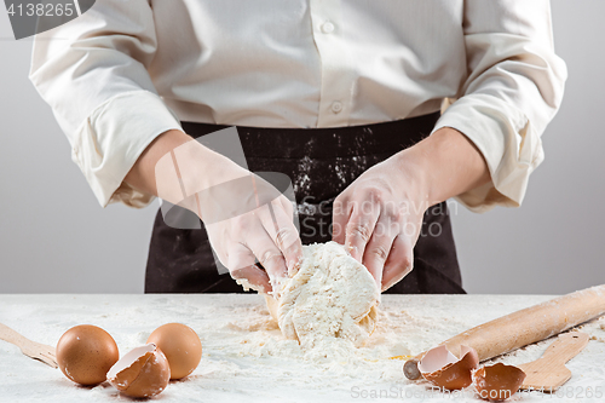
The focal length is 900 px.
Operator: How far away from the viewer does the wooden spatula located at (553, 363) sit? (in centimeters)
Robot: I'd say 86.6 centimeters.
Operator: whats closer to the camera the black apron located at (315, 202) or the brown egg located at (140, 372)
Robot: The brown egg, it seems.
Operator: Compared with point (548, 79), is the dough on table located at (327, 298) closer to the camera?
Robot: yes
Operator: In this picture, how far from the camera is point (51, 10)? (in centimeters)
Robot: Around 110.4 centimeters.
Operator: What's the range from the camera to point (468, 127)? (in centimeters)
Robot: About 106.8 centimeters.
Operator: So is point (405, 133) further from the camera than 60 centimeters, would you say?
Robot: yes
